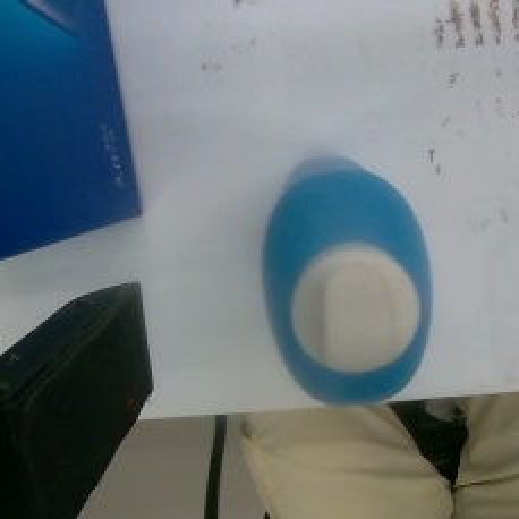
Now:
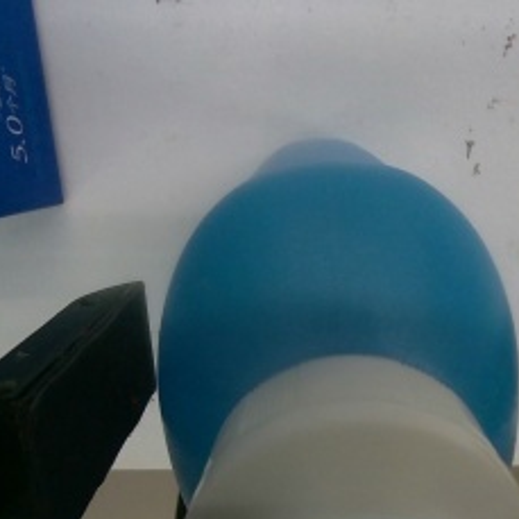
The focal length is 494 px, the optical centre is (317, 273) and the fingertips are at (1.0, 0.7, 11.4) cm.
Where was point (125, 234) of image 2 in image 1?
[186, 236]
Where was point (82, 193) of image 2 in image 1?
[155, 207]
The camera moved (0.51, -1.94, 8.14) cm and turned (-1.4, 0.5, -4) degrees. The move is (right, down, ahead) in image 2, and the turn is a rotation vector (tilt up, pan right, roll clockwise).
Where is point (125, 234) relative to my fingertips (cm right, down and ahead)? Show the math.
Match in image 1: (186, 236)
Lens distortion: small
Corrected for the turn = (186, 236) rotated by (1.4, -0.5, 4) degrees = (184, 214)
Parallax in x = 184 - 125 = 59 px
Pixels from centre = 184 - 317 = -133 px
Depth = (focal length * move right - pixels from centre * move ahead) / parallax = (494 * 0.51 - (-133) * 8.14) / 59 = (251.94 - (-1082.62)) / 59 = 1334.56 / 59 = 22.6 cm
Right of the camera = (x - centre x) * depth / focal length = (125 - 317) * 22.6 / 494 = -8.8 cm
Down from the camera = (y - centre y) * depth / focal length = (234 - 273) * 22.6 / 494 = -1.8 cm
Offset = (right, down, depth) - fingertips = (-8.8, -1.8, 22.6) - (1.0, 0.7, 11.4) = (-9.8, -2.5, 11.2) cm
Would the fingertips close on that exact spot? no
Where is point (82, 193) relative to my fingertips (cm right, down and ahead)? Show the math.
Match in image 1: (155, 207)
Lens distortion: small
Corrected for the turn = (155, 207) rotated by (1.4, -0.5, 4) degrees = (155, 183)
Parallax in x = 155 - 82 = 73 px
Pixels from centre = 155 - 317 = -162 px
Depth = (focal length * move right - pixels from centre * move ahead) / parallax = (494 * 0.51 - (-162) * 8.14) / 73 = (251.94 - (-1318.68)) / 73 = 1570.62 / 73 = 21.5 cm
Right of the camera = (x - centre x) * depth / focal length = (82 - 317) * 21.5 / 494 = -10.2 cm
Down from the camera = (y - centre y) * depth / focal length = (193 - 273) * 21.5 / 494 = -3.5 cm
Offset = (right, down, depth) - fingertips = (-10.2, -3.5, 21.5) - (1.0, 0.7, 11.4) = (-11.2, -4.2, 10.1) cm
Would the fingertips close on that exact spot? no
